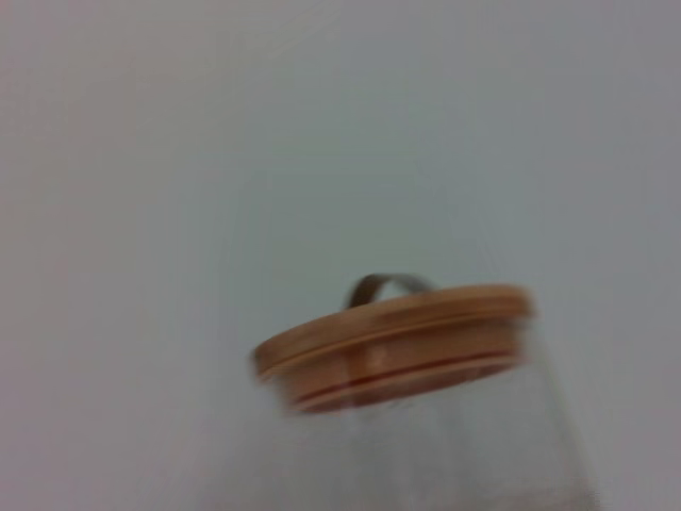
The camera is separated from the spot at pixel (345,218) by 52.5cm.
The camera sees the spot at pixel (366,27) at a depth of 60.3cm.
From where the picture was taken, the spot at pixel (339,364) is about 28.1cm away.
Going straight from the spot at pixel (366,27) to the spot at pixel (339,364) covers 41.5cm.
Measured point to point, the spot at pixel (342,187) and the spot at pixel (571,375) are 24.1cm apart.
Measured from the camera, the spot at pixel (342,187) is 53.4cm away.
